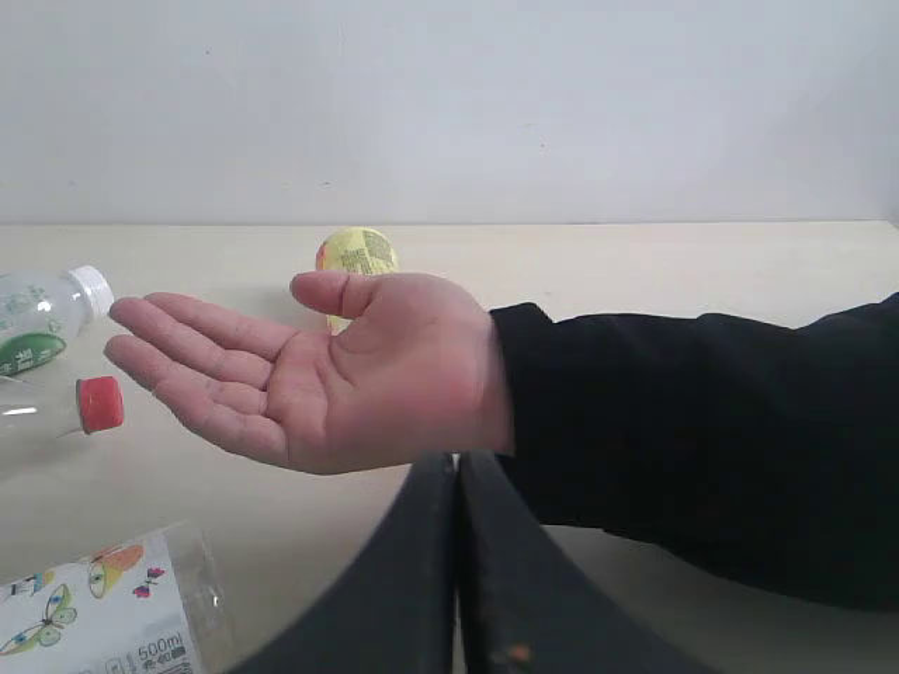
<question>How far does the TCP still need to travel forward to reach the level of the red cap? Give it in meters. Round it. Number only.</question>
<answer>0.24</answer>
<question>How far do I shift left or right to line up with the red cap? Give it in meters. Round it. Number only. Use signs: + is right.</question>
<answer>-0.19</answer>
